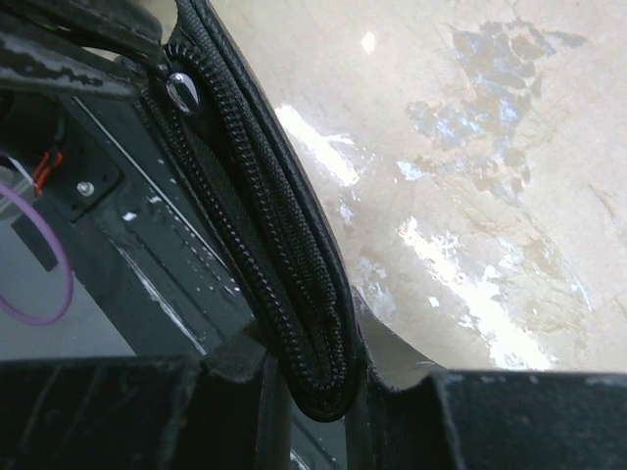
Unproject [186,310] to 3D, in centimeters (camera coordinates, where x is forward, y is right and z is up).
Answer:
(34.7, -12.2, -6.3)

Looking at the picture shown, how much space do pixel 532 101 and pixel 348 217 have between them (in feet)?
0.64

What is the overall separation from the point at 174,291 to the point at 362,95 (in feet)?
0.83

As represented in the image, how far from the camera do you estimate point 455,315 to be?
0.33 metres

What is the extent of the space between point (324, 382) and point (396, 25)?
373 mm

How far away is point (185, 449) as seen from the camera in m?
0.03

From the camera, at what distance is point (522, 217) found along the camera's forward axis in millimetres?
330

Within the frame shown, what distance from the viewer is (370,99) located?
360 mm

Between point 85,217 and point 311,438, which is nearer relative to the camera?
point 311,438

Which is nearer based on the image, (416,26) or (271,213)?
(271,213)

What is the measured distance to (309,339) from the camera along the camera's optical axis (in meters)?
0.09

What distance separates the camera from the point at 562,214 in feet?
1.07

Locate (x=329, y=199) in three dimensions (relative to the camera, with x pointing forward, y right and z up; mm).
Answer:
(351, 8, 38)

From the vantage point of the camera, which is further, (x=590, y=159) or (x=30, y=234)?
(x=30, y=234)

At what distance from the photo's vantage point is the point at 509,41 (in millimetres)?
351

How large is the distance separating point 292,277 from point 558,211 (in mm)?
321

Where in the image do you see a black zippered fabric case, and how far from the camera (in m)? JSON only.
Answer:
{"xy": [294, 284], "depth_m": 0.087}

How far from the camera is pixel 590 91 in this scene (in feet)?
1.11
